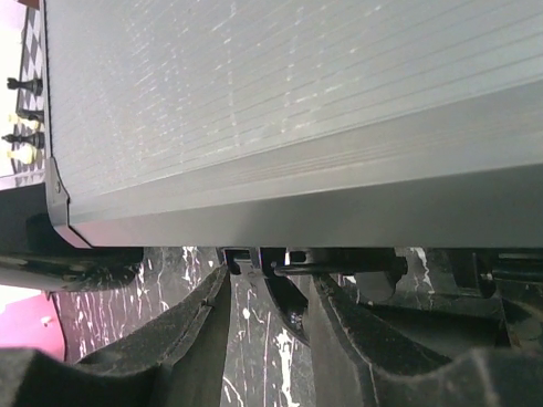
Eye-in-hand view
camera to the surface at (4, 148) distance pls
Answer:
30.3 in.
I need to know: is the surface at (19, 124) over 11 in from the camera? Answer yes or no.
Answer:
Yes.
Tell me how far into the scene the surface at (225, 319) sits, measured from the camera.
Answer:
4.9 in.
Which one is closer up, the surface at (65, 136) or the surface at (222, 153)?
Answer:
The surface at (222, 153).
